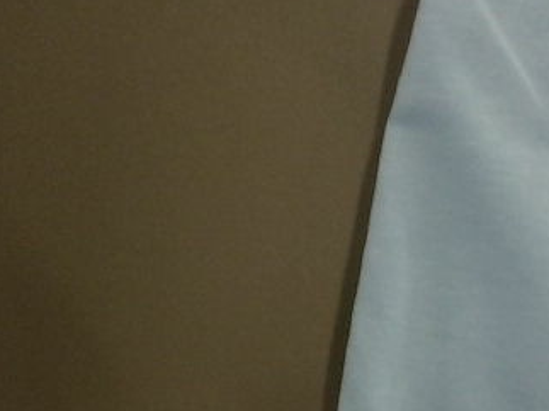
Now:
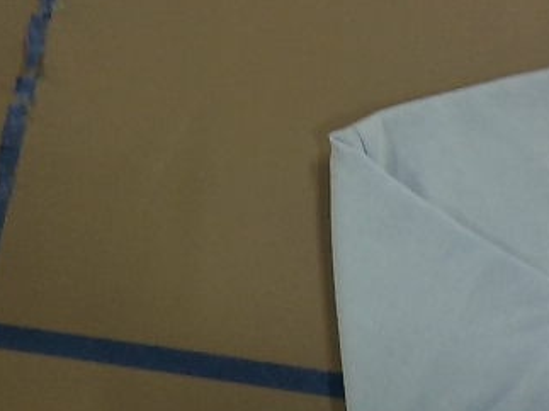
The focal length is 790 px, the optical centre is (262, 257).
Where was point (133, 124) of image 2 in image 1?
out of view
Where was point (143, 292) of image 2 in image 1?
out of view
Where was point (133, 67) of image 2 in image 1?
out of view
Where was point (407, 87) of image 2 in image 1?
out of view
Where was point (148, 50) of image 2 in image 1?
out of view
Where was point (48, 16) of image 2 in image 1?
out of view
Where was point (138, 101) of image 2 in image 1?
out of view
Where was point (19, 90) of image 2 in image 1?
out of view
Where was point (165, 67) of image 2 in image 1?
out of view
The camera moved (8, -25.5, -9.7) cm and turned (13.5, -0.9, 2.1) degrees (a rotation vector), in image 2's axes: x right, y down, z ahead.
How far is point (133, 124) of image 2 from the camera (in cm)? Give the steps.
In image 1: out of view, so can't triangulate
Depth: about 34.7 cm
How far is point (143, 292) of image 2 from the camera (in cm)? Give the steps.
In image 1: out of view, so can't triangulate
Depth: about 32.7 cm
